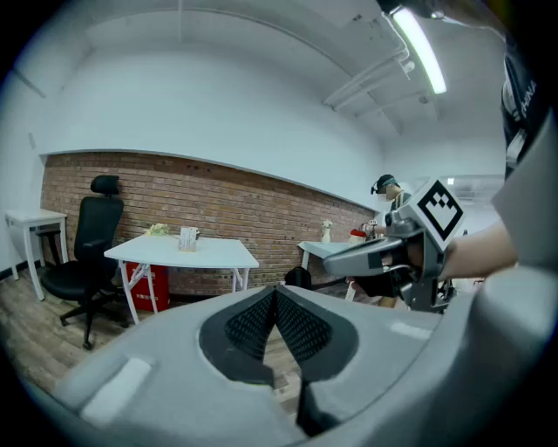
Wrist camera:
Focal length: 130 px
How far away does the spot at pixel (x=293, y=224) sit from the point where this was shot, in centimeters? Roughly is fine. 155 centimeters.
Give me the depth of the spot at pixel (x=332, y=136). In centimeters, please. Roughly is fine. 158 centimeters.
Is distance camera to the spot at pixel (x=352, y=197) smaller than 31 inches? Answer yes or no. No.
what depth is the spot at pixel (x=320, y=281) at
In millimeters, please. 1828 millimeters.
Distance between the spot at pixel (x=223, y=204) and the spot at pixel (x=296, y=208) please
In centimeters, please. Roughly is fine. 81 centimeters.
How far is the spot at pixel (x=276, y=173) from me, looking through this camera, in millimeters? 1278 millimeters.
